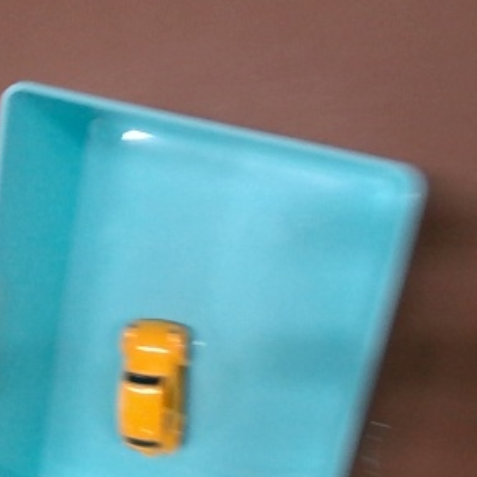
direction to move the yellow beetle car at (156, 345) to reach the teal bin at (268, 242), left or right: right
In image terms, the vertical direction the yellow beetle car at (156, 345) must move to reach the teal bin at (268, 242) is up.
